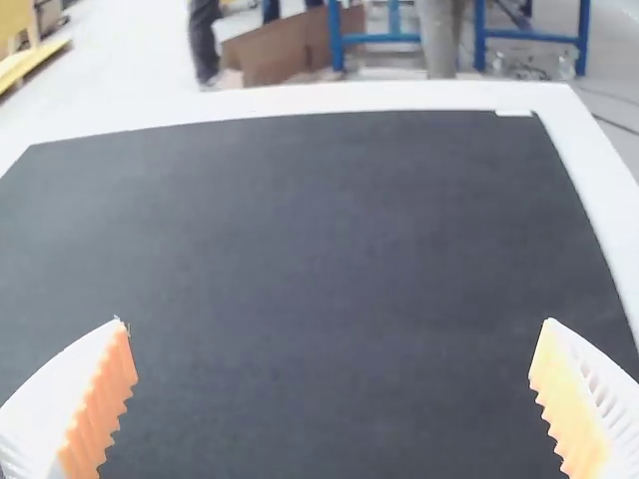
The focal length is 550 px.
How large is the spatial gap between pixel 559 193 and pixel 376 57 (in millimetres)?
3024

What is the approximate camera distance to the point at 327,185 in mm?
740

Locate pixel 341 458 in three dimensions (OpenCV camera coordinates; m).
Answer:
(0.012, 0.167, 0.416)

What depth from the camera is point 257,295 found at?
580 mm

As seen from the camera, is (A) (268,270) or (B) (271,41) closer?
(A) (268,270)

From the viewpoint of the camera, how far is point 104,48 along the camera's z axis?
15.127 feet

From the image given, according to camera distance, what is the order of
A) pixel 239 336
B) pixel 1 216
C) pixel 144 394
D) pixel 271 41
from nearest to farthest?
pixel 144 394 < pixel 239 336 < pixel 1 216 < pixel 271 41

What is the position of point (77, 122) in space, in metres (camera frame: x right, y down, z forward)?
(-0.544, -0.282, 1.055)

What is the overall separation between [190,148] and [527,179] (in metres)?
0.530

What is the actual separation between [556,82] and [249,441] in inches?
132.92

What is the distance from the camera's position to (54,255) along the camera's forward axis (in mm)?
669

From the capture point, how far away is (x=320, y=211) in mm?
692

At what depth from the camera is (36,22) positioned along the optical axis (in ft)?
16.127

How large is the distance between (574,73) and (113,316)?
11.683 feet

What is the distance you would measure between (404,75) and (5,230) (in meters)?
2.821

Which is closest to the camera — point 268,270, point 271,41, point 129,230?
point 268,270

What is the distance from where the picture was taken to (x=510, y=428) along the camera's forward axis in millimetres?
420

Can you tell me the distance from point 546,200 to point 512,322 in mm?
236

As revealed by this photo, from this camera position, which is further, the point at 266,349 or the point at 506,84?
the point at 506,84

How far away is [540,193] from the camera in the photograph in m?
0.688

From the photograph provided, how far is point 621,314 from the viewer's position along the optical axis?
0.505 meters

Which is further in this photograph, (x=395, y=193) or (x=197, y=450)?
(x=395, y=193)

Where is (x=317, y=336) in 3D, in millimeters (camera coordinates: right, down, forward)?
(-10, 82, 526)
